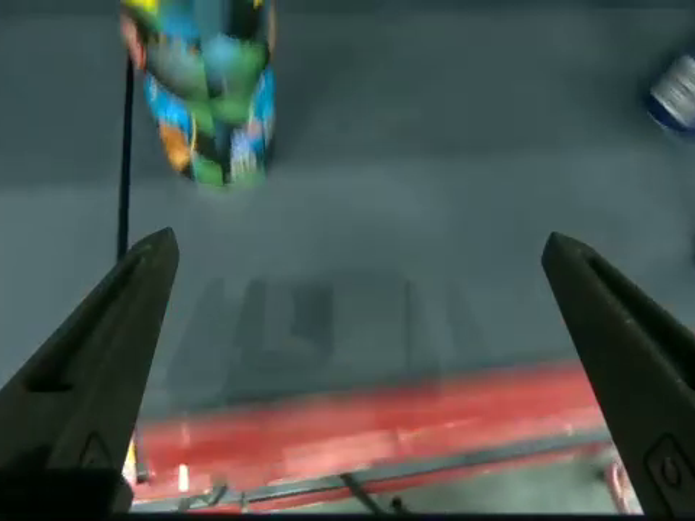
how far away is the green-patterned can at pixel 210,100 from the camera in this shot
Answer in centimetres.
21.5
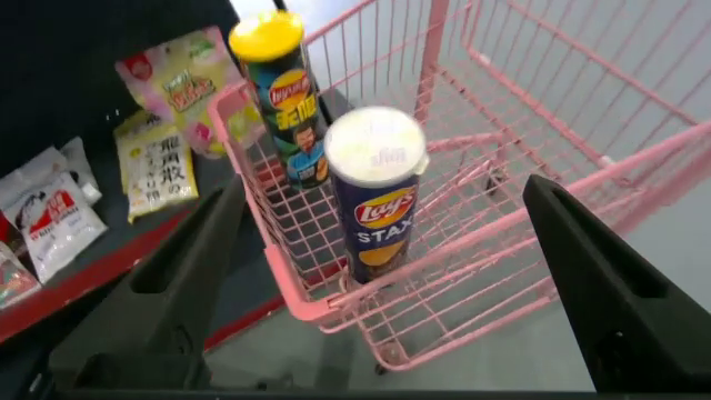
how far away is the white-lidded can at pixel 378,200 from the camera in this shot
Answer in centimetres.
25.4
